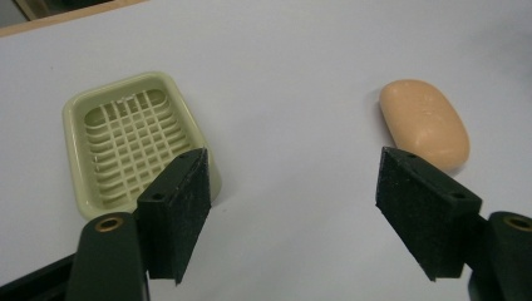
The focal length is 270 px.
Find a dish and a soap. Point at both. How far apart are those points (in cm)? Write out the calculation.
Dish: at (134, 142), depth ≈ 20.2 cm
Soap: at (425, 124), depth ≈ 20.4 cm
Offset in the image plane ≈ 21.9 cm
Depth offset = 20.4 − 20.2 = 0.2 cm
Straight-line distance = √(offset in the image plane² + depth offset²) = √(21.9² + 0.2²) = 21.9 cm
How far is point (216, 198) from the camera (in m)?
0.193
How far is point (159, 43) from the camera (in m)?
0.306
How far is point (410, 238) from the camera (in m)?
0.081
